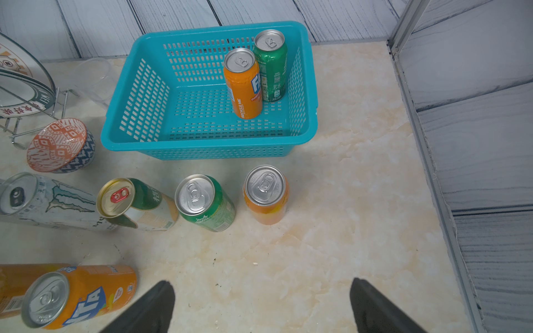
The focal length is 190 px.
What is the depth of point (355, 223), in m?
0.326
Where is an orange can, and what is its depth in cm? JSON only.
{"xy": [241, 67], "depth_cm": 31.2}
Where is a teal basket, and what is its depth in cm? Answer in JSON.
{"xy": [171, 118], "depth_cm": 43.0}
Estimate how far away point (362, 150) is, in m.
0.373
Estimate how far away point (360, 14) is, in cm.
43.0
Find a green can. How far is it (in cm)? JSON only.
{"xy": [271, 46], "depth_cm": 32.7}
